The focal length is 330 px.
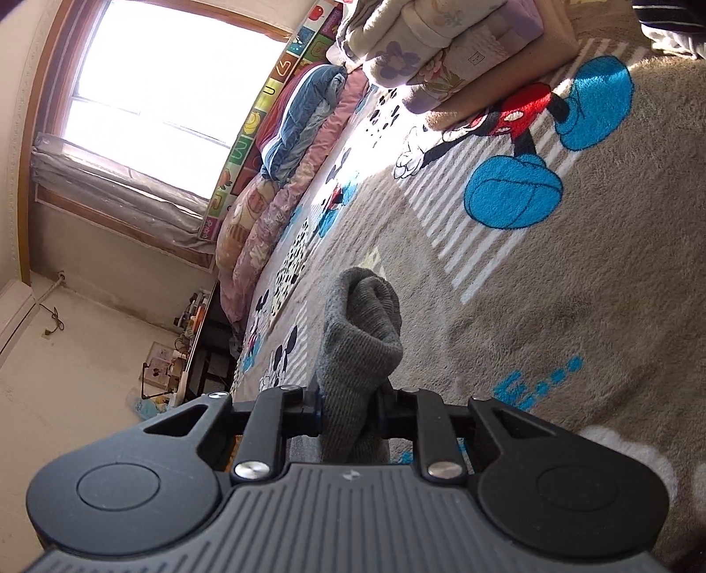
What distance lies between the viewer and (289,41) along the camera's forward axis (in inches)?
50.68

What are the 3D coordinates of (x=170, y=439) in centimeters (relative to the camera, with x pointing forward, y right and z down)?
(6.1, -4.0, 3.2)

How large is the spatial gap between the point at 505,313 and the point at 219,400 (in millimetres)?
205

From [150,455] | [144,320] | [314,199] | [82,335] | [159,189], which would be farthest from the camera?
[144,320]

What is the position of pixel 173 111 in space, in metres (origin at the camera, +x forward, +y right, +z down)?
(1.464, -1.003, -1.060)

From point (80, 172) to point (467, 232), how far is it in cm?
220.7

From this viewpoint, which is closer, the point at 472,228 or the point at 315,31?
the point at 472,228

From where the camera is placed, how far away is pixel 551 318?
7.21 inches

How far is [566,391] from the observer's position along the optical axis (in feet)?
0.514

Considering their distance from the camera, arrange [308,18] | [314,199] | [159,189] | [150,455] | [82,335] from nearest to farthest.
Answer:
[150,455] < [314,199] < [308,18] < [159,189] < [82,335]

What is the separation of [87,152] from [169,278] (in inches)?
43.97

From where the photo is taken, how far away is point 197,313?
191.8 cm

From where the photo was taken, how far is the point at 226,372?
2.469 metres

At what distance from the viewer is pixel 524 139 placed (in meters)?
0.254

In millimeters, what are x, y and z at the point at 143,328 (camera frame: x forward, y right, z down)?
(2280, -1661, 255)

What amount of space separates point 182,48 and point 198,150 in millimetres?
655

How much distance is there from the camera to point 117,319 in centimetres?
218.4

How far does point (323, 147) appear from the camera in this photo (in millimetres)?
1207

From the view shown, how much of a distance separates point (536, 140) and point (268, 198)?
53.32 inches

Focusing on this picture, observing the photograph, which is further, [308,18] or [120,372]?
[120,372]

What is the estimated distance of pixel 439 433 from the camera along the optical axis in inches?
2.74

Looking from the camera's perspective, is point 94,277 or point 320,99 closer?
point 320,99

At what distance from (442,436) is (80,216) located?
2.599 metres
